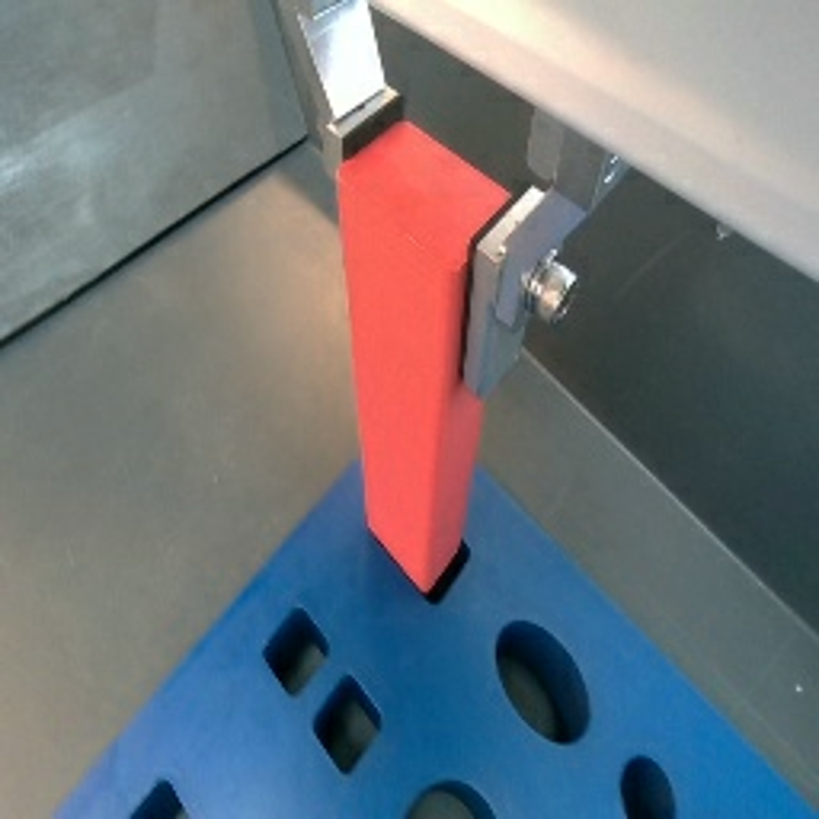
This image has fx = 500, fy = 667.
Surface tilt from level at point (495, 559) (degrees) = 1
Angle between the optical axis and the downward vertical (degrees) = 34
